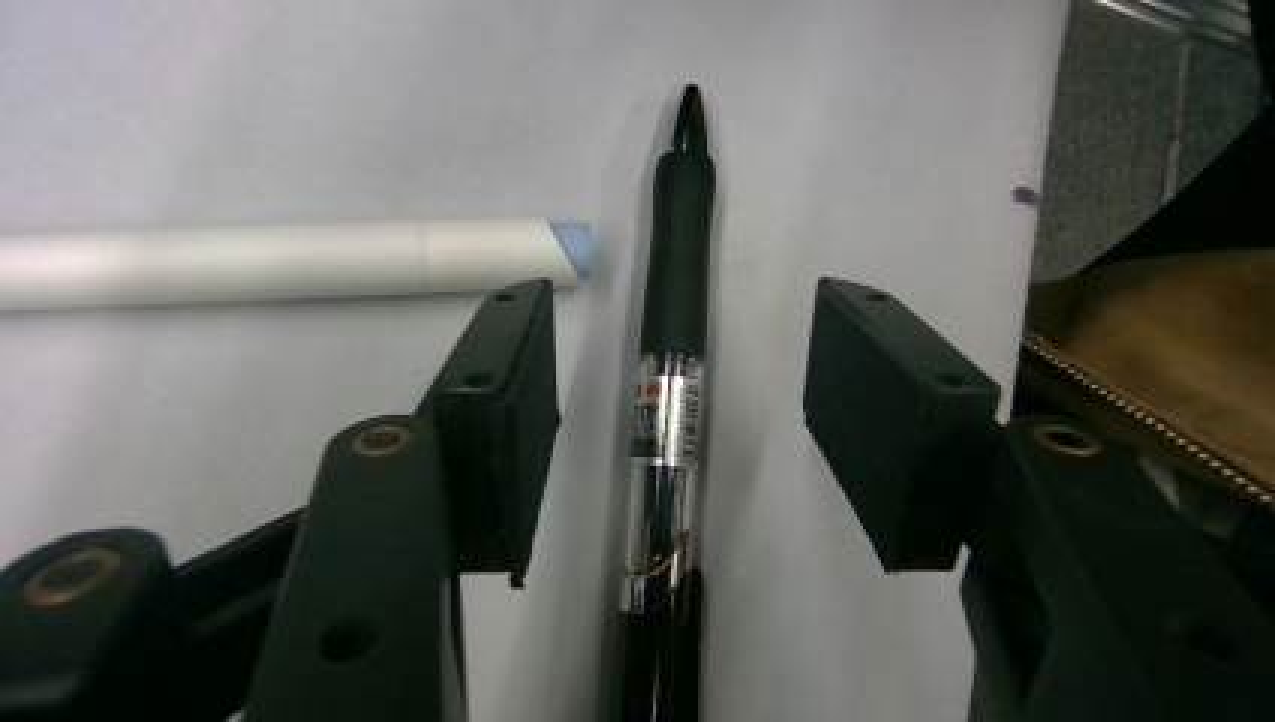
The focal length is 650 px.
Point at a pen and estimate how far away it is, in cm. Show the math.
Location: (663, 594)
Edges: (633, 402), (702, 404)
Apparent span = √((702 - 633)² + (404 - 402)²) = 69 px
True span ≈ 1.2 cm
Depth = focal length · true span / apparent span = 650 · 1.2 / 69 = 11.3 cm
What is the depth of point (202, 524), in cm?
10.6
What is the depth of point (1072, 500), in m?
0.061
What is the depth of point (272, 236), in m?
0.107
